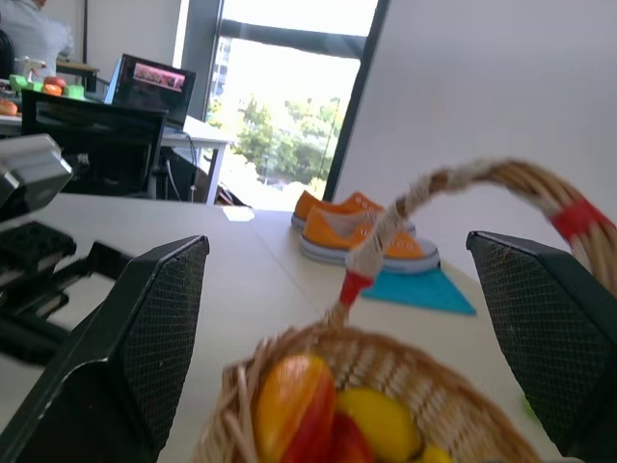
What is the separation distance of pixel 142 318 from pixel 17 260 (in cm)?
16.5

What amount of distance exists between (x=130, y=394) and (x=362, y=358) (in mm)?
251

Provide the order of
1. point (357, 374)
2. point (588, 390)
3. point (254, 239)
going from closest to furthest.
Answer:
point (588, 390) → point (357, 374) → point (254, 239)

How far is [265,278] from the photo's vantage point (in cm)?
56.3

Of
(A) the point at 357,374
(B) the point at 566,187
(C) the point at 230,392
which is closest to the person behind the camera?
(B) the point at 566,187

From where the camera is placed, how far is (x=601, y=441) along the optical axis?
0.202 ft

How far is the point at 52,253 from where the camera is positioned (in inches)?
7.79

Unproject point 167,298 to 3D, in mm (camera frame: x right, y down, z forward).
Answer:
(-27, 13, 74)

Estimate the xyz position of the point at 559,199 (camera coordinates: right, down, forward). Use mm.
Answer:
(94, -12, 137)

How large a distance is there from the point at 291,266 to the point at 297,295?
95 mm

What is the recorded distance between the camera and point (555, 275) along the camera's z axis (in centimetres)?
7.0

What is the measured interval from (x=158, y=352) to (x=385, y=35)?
1.12 metres

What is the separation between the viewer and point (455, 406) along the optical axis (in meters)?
0.26

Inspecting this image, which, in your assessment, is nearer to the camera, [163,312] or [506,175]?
[163,312]

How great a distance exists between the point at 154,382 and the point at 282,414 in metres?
0.16

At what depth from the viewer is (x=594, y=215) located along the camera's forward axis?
12.9cm

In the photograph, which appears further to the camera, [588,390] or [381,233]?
[381,233]

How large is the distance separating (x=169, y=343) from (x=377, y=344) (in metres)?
0.23

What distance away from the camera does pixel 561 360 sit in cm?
6.8

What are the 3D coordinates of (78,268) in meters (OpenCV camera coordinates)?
(-0.139, 0.023, 0.232)

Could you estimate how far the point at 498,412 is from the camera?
9.60 inches

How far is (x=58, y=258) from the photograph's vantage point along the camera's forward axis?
205 millimetres

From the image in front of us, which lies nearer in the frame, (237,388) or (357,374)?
(237,388)
